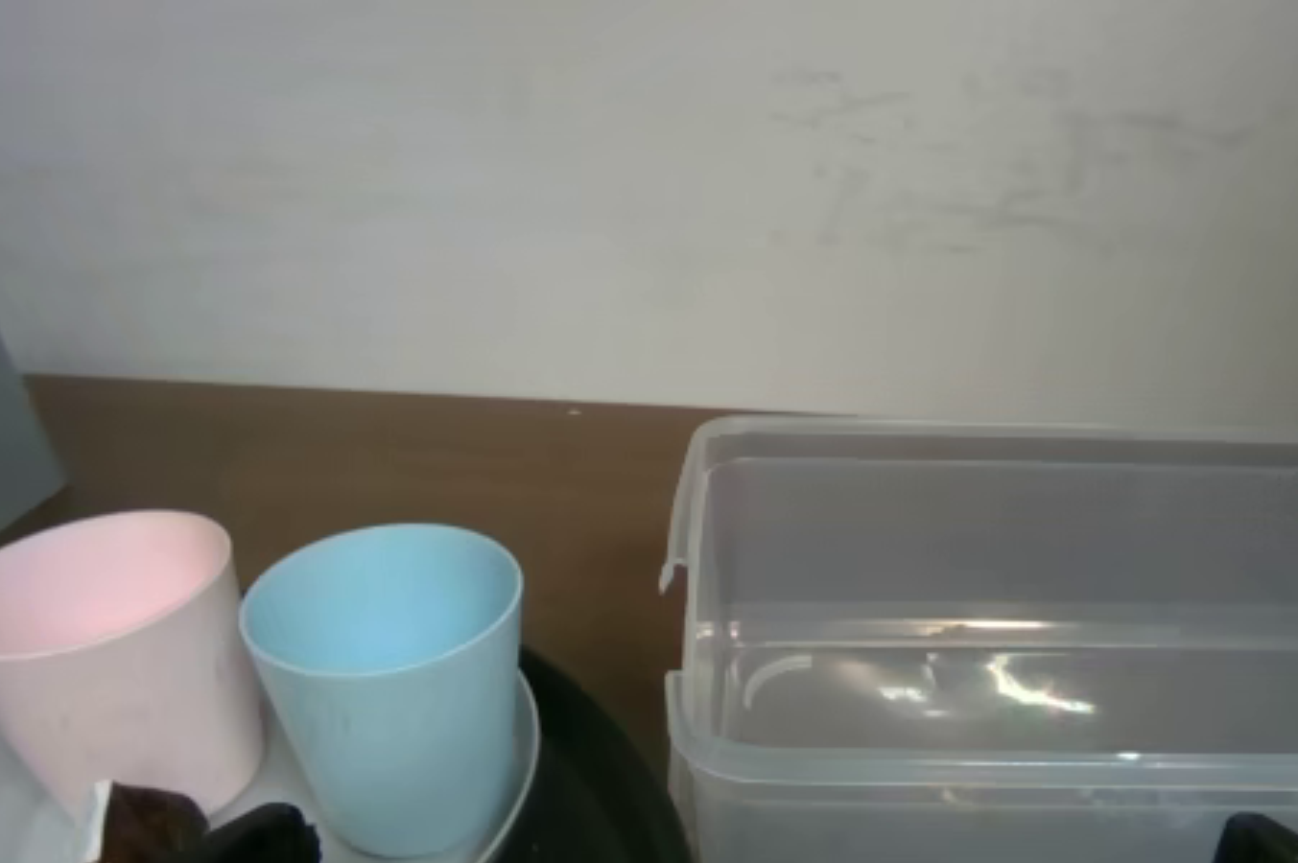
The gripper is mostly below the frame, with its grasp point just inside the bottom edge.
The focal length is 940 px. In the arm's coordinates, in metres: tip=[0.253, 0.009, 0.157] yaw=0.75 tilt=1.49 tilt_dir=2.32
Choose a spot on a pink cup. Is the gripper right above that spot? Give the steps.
Pink cup: pixel (70, 591)
Where the gripper would land: below the picture
Error right in the picture ≈ -0.211 m
Error up in the picture ≈ 0.170 m
Picture right, in the arm's axes = (cos(yaw), sin(yaw)) = (cos(0.75), sin(0.75)) = (0.732, 0.682)
Picture up, in the arm's axes = (-sin(yaw), cos(yaw)) = (-0.682, 0.732)
Move = error right × picture right + error up × picture up = -0.211 × (0.732, 0.682) + 0.170 × (-0.682, 0.732) = (-0.270, -0.019) m
New position = tip + move = (0.253, 0.009) + (-0.270, -0.019) = (-0.017, -0.010) m
Length of the move = √((-0.270)² + (-0.019)²) = 0.271 m
Lined up (within 0.02 m)? 0.271 ≥ 0.02, so no
